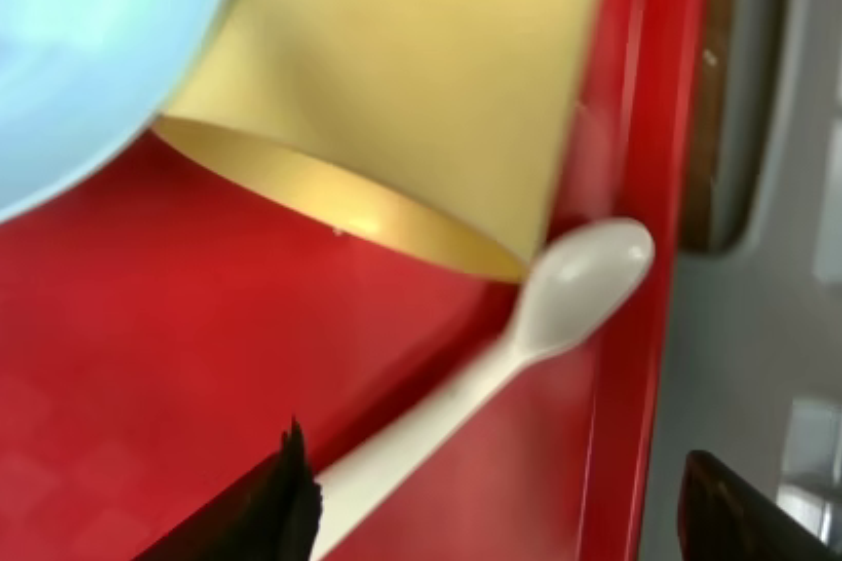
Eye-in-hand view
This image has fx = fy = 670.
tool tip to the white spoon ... 11.0 centimetres
